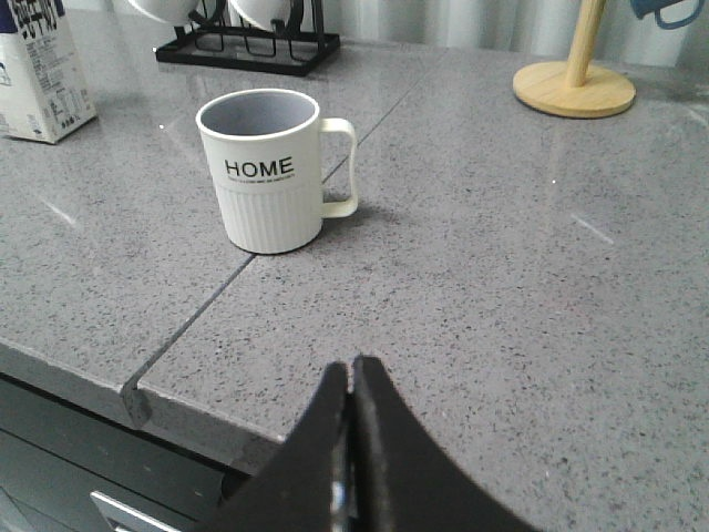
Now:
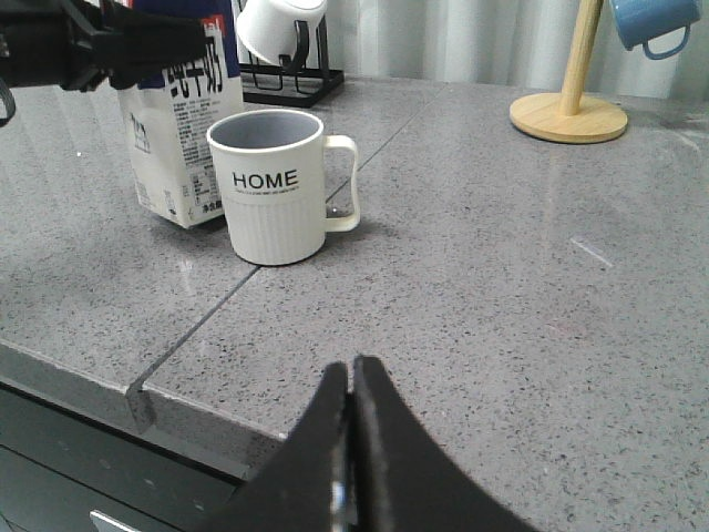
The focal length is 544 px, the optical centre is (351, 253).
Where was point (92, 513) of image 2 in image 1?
[93, 494]
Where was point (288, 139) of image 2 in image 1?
[283, 124]
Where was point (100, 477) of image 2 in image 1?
[99, 460]
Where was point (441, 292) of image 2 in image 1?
[441, 283]
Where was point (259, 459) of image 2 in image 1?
[257, 458]
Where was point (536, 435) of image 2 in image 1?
[538, 437]
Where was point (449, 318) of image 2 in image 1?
[449, 312]
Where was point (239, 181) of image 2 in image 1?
[232, 169]
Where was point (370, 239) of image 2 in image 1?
[369, 225]
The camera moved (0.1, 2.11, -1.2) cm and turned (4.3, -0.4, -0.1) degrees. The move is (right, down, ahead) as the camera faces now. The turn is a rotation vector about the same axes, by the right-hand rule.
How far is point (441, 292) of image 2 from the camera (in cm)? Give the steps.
Match in image 1: (441, 283)
Lens distortion: small
With the camera's turn undone = (441, 283) rotated by (-4.3, 0.4, 0.1) degrees = (445, 324)
Parallax in y = 324 - 292 = 32 px
Pixels from centre = 324 - 253 = 71 px
Depth = (focal length * move down - pixels from centre * move ahead) / parallax = (544 * 2.11 - 71 * (-1.2)) / 32 = (1147.84 - (-85.2)) / 32 = 1233.04 / 32 = 38.5 cm
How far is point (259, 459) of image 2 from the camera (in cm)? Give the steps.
Match in image 1: (257, 458)
Lens distortion: small
With the camera's turn undone = (257, 458) rotated by (-4.3, 0.4, 0.1) degrees = (258, 506)
Parallax in y = 506 - 459 = 47 px
Pixels from centre = 506 - 253 = 253 px
Depth = (focal length * move down - pixels from centre * move ahead) / parallax = (544 * 2.11 - 253 * (-1.2)) / 47 = (1147.84 - (-303.6)) / 47 = 1451.44 / 47 = 30.9 cm
